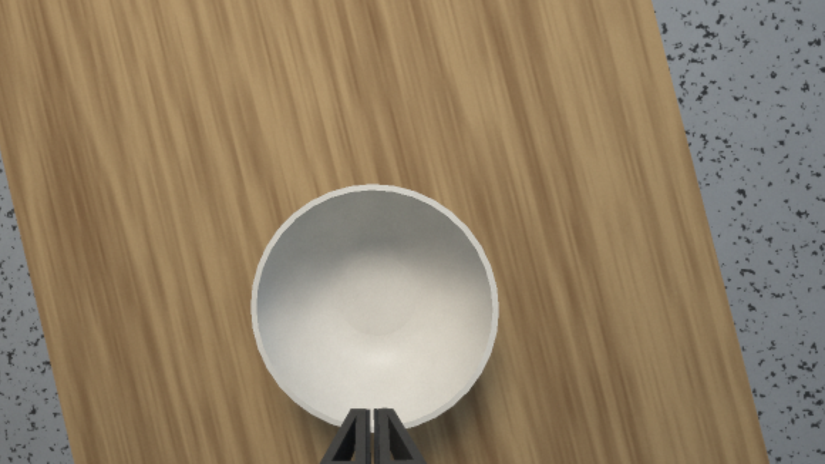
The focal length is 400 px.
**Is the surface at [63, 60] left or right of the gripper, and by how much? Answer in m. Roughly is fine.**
Should be 0.20 m to the left.

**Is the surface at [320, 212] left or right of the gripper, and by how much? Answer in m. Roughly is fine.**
Should be 0.03 m to the left.

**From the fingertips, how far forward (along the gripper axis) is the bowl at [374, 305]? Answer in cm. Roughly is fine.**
Around 12 cm to go.

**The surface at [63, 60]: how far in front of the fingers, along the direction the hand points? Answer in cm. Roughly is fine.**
About 22 cm along the axis.

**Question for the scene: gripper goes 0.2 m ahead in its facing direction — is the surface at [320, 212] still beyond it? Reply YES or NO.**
NO.

